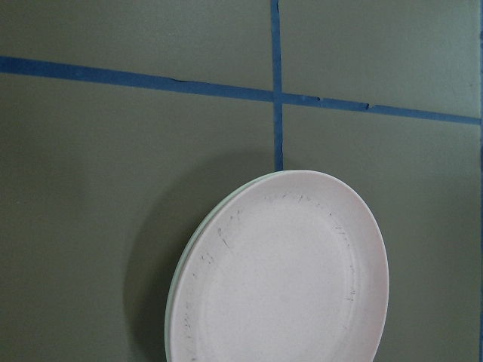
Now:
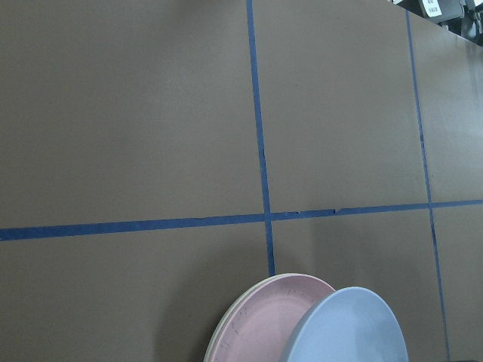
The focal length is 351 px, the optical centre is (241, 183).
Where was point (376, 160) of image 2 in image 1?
[424, 50]
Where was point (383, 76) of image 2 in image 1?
out of view
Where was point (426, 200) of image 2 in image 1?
[479, 115]
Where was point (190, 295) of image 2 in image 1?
[161, 186]
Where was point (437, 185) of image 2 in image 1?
out of view
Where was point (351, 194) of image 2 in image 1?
[390, 89]
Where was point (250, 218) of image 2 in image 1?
[254, 94]
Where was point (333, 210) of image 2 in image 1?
[366, 105]
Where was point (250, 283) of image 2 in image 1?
[249, 182]
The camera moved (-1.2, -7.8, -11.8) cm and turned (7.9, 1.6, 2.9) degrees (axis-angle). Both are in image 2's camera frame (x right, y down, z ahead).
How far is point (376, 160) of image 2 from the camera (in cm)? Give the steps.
Same point in image 1: (424, 50)
Lens distortion: small
Without the rotation = (424, 50) rotated by (-7.9, -1.6, -2.9) degrees = (399, 96)
Shift in y = 96 - 160 = -64 px
Pixels from centre = 96 - 183 = -87 px
Depth = (focal length × move down - pixels from centre × move ahead) / shift = (351 × (-7.8) - (-87) × (-11.8)) / (-64) = (-2737.8 - 1026.6) / (-64) = -3764.4 / (-64) = 58.8 cm
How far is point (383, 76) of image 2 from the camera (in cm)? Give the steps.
Same point in image 1: out of view, so can't triangulate
Estimated depth ≈ 63.7 cm
